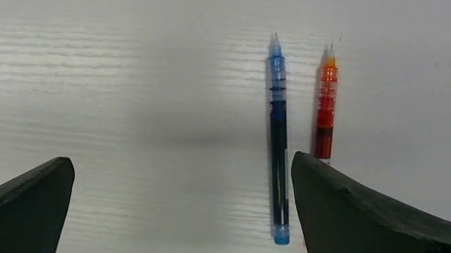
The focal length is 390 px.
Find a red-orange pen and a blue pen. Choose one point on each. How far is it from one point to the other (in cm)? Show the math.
Red-orange pen: pixel (327, 77), depth ≈ 21.6 cm
Blue pen: pixel (278, 142), depth ≈ 22.0 cm
Gap in the image plane ≈ 4.6 cm
Depth gap = 22.0 - 21.6 = 0.4 cm
Distance = sqrt(gap in the image plane^2 + depth gap^2) = sqrt(4.6^2 + 0.4^2) = 4.6 cm
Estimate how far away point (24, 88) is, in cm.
22.0
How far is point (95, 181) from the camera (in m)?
0.23
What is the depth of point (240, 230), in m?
0.23
